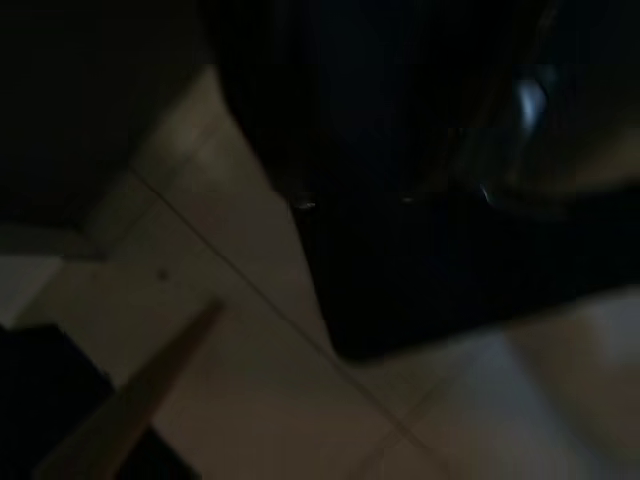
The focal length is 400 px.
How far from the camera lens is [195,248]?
2.469 feet

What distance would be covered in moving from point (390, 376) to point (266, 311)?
244mm

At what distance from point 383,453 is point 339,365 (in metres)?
0.164

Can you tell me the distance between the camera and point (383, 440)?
2.174 ft

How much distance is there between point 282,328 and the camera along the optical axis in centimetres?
70.4

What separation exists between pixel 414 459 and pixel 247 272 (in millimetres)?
432

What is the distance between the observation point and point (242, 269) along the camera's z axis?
727mm

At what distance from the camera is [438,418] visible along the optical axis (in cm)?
65.2

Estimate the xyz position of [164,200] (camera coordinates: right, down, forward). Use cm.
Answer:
(-31.1, -8.9, 76.8)

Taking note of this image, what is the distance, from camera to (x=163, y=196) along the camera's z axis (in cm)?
76.5

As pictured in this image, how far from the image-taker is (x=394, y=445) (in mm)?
660

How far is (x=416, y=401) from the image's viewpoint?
0.655 metres

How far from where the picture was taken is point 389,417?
2.181 feet

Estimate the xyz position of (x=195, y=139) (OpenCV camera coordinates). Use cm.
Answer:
(-24.7, -20.5, 75.8)

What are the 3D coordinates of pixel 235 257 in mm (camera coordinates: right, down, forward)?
(-163, 22, 731)
